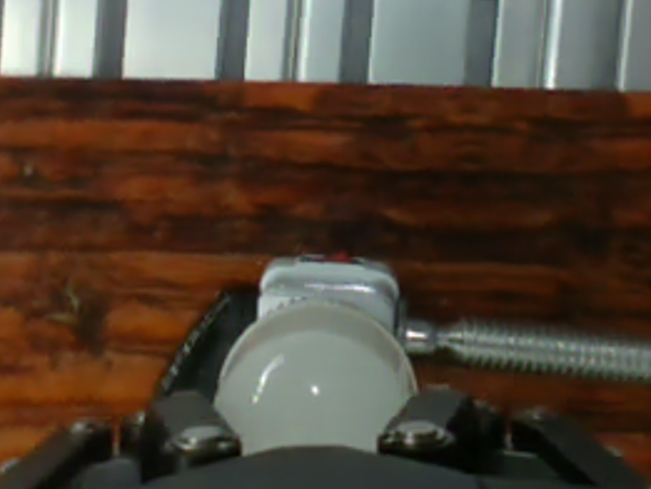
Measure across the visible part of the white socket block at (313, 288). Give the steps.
Physical size ≈ 4.2 cm
Endpoints: (260, 283), (399, 298)
Size in the image = √((399 − 260)² + (298 − 283)²) = 140 px
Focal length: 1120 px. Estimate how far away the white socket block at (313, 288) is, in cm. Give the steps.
Depth = focal length × physical size / size in the image = 1120 × 4.2 / 140 = 33.6 cm
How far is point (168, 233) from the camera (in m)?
0.362
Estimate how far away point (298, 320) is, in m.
0.261
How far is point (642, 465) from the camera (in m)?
0.360
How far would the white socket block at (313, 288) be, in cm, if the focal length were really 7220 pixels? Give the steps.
Depth = focal length × physical size / size in the image = 7220 × 4.2 / 140 = 216.6 cm
